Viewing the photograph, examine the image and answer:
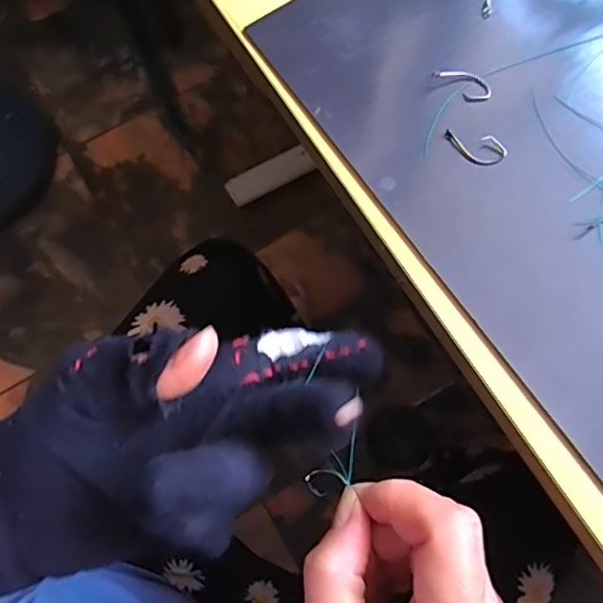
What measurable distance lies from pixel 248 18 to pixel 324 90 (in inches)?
2.04

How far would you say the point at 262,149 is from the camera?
44.99 inches

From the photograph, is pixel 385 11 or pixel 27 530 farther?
pixel 385 11

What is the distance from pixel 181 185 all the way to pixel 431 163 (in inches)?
38.65

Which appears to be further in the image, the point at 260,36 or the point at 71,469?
the point at 260,36

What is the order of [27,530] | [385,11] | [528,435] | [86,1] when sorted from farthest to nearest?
[86,1]
[385,11]
[27,530]
[528,435]

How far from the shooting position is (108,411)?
0.696 ft

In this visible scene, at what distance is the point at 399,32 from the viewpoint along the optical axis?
247 millimetres

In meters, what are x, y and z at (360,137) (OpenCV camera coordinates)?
(0.024, -0.067, 0.234)

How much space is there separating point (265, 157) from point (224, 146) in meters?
0.10

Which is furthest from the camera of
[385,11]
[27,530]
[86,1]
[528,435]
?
[86,1]

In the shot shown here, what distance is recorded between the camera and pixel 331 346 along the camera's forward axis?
0.23 metres

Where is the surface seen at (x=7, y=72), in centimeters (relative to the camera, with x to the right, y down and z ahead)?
(-64.7, -50.4, 125.3)

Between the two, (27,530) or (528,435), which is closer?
(528,435)

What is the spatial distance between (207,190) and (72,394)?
3.182 feet

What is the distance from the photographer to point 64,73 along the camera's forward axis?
1243mm

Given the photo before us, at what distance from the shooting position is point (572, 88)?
0.23 metres

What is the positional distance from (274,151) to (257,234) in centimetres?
17.5

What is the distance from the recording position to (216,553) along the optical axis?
228 millimetres

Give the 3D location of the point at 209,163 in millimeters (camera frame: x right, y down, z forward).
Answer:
(-189, -282, 1166)

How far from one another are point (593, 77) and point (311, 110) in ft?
0.39

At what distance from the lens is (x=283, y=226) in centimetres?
110.7

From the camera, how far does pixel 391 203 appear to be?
0.23 meters
